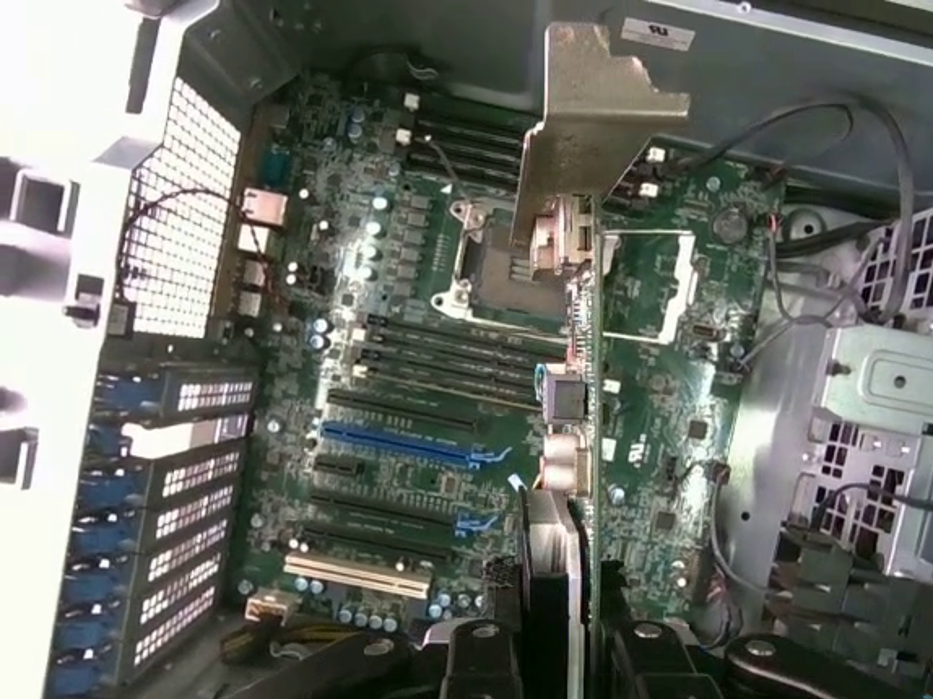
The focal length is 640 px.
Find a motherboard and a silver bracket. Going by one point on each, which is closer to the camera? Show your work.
Motherboard: pixel (413, 340), depth ≈ 38.2 cm
Silver bracket: pixel (889, 381), depth ≈ 31.1 cm
Comparison: 31.1 < 38.2
Answer: silver bracket
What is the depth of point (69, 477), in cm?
23.5
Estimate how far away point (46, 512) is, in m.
0.235
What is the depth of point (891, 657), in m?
0.319
